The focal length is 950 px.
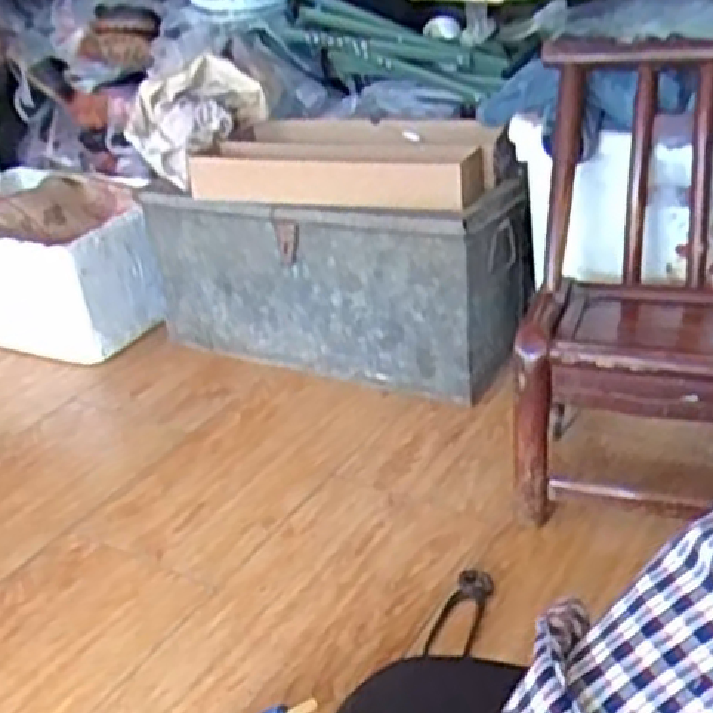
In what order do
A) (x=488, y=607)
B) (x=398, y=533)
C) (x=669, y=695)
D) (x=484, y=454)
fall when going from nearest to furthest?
(x=669, y=695), (x=488, y=607), (x=398, y=533), (x=484, y=454)

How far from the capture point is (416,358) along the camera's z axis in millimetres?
1571

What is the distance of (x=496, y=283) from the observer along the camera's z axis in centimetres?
153.4

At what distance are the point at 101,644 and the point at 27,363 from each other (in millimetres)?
770

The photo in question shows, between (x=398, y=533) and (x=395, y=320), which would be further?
(x=395, y=320)

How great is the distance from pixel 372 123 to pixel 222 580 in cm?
87.4

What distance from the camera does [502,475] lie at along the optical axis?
138.8cm

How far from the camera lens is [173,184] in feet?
5.352

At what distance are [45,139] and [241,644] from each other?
1.290 m

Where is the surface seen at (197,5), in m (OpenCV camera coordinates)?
(-0.310, -0.684, 1.886)

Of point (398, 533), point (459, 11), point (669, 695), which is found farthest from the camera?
point (459, 11)

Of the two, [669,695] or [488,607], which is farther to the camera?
[488,607]

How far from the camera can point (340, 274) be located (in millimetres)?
1556

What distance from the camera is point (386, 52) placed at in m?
1.731

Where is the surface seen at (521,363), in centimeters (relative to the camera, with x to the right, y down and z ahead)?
(20.5, 0.9, 118.0)

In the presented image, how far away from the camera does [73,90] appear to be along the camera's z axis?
6.608 ft

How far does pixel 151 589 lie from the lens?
1272 millimetres

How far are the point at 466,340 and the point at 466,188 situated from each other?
235 millimetres

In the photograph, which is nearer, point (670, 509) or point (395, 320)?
point (670, 509)

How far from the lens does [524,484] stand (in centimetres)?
126.8

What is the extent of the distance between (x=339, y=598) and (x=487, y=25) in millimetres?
988

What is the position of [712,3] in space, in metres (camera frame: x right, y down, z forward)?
(0.589, -0.583, 1.587)

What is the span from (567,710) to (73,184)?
173.2 cm
